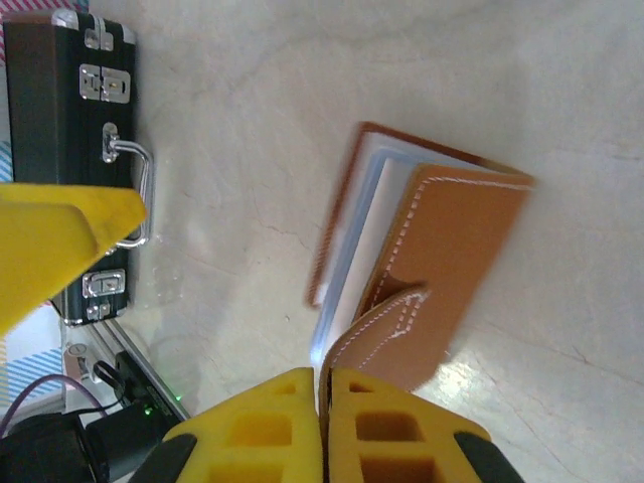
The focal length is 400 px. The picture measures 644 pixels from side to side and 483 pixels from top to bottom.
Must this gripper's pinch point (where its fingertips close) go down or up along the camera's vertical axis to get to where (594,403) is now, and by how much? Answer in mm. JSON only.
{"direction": "down", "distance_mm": 29}

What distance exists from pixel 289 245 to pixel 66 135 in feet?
0.767

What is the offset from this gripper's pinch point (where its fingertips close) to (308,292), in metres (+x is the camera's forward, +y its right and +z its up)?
(0.164, -0.007, 0.003)

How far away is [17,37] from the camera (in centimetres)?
35.9

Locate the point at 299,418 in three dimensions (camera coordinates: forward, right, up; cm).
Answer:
(6.9, -0.3, -3.1)

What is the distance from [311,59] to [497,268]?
0.511ft

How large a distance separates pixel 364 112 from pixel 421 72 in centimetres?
3.6

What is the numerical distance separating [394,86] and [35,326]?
680 mm

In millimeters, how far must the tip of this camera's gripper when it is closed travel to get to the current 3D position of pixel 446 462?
41

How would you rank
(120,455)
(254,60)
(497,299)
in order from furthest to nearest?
(120,455)
(254,60)
(497,299)

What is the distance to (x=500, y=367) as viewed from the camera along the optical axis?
0.180 metres

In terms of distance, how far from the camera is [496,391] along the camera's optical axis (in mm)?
183

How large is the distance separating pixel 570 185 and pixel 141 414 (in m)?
0.423

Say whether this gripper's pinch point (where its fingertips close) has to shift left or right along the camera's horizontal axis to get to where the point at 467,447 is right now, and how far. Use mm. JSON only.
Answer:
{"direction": "right", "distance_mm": 21}

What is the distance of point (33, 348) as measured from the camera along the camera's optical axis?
2.069 feet

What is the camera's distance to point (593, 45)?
0.143 metres

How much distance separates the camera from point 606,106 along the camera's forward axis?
0.143 meters

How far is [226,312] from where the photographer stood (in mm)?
322

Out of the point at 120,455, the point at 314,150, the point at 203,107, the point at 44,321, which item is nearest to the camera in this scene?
the point at 314,150

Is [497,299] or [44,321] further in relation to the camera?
[44,321]

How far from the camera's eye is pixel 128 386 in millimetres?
460

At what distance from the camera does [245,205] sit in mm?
290

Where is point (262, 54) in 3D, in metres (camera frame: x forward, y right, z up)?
(0.258, -0.036, 0.124)

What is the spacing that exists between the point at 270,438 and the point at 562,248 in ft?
0.464

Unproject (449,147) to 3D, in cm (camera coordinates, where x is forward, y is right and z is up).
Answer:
(18.3, 6.1, 4.4)

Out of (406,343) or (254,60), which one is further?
(254,60)

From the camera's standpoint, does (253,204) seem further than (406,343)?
Yes
